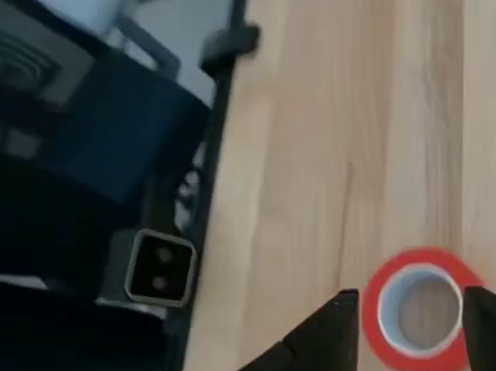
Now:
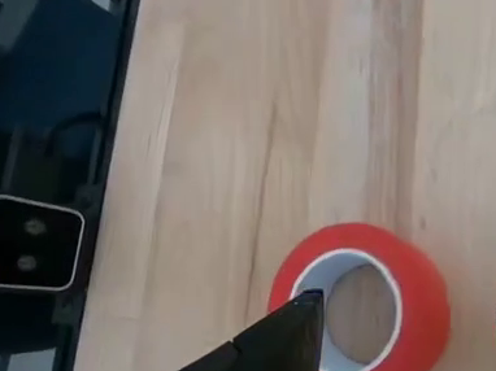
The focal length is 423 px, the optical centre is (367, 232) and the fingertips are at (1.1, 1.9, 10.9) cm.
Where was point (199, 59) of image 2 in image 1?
[286, 126]
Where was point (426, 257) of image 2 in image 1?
[474, 272]
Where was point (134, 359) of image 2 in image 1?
[236, 360]
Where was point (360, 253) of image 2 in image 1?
[431, 268]
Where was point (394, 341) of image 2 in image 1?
[456, 331]
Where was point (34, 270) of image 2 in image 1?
[162, 288]
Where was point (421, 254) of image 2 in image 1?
[470, 270]
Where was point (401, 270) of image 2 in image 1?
[460, 280]
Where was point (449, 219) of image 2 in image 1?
[489, 246]
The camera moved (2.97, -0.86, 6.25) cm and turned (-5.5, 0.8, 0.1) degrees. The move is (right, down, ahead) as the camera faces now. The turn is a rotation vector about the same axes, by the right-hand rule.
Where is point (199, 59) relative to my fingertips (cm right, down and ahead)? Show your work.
In image 1: (286, 126)
Lens distortion: small
With the camera's turn undone = (286, 126) rotated by (5.5, -0.8, -0.1) degrees = (277, 81)
Disparity in x = 277 - 199 = 78 px
Pixels from centre = 277 - 367 = -90 px
Depth = (focal length * move right - pixels from centre * move ahead) / disparity = (423 * 2.97 - (-90) * 6.25) / 78 = (1256.31 - (-562.5)) / 78 = 1818.81 / 78 = 23.3 cm
Right of the camera ≈ -9.4 cm
Down from the camera ≈ -9.7 cm
From the fingertips = (right, down, depth) - fingertips = (-9.4, -9.7, 23.3) - (1.1, 1.9, 10.9) = (-10.5, -11.6, 12.4) cm
Is that point where the fingertips would close? no
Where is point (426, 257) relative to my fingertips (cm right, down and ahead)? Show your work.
In image 1: (474, 272)
Lens distortion: small
With the camera's turn undone = (474, 272) rotated by (5.5, -0.8, -0.1) degrees = (467, 231)
Disparity in x = 467 - 426 = 41 px
Pixels from centre = 467 - 367 = 100 px
Depth = (focal length * move right - pixels from centre * move ahead) / disparity = (423 * 2.97 - 100 * 6.25) / 41 = (1256.31 - 625) / 41 = 631.31 / 41 = 15.4 cm
Right of the camera = (x - centre x) * depth / focal length = (426 - 367) * 15.4 / 423 = 2.1 cm
Down from the camera = (y - centre y) * depth / focal length = (257 - 232) * 15.4 / 423 = 0.9 cm
From the fingertips = (right, down, depth) - fingertips = (2.1, 0.9, 15.4) - (1.1, 1.9, 10.9) = (1.0, -1.0, 4.5) cm
Is that point where the fingertips would close? no
